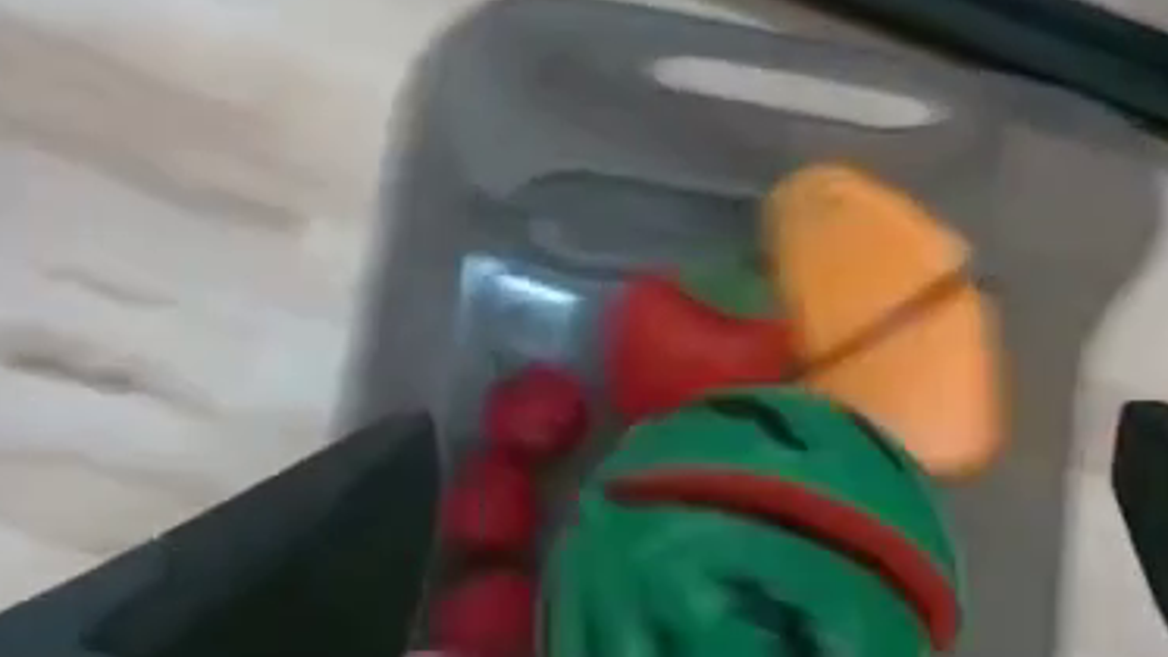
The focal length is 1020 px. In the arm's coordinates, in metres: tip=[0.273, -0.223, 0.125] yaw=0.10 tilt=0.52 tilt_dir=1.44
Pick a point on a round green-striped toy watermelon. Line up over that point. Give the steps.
Round green-striped toy watermelon: pixel (753, 592)
Spot straight below the gripper: (707, 437)
Gap right in the picture ≈ 0.006 m
Gap up in the picture ≈ -0.023 m
Picture right, in the arm's axes = (cos(yaw), sin(yaw)) = (cos(0.10), sin(0.10)) = (0.995, 0.100)
Picture up, in the arm's axes = (-sin(yaw), cos(yaw)) = (-0.100, 0.995)
Move = gap right · picture right + gap up · picture up = 0.006 · (0.995, 0.100) + (-0.023) · (-0.100, 0.995) = (0.008, -0.022) m
Goal = tip + move = (0.273, -0.223) + (0.008, -0.022) = (0.281, -0.245) m
Length of the move = √(0.008² + (-0.022)²) = 0.023 m
Lined up already (within 0.02 m)? 0.023 ≥ 0.02, so no
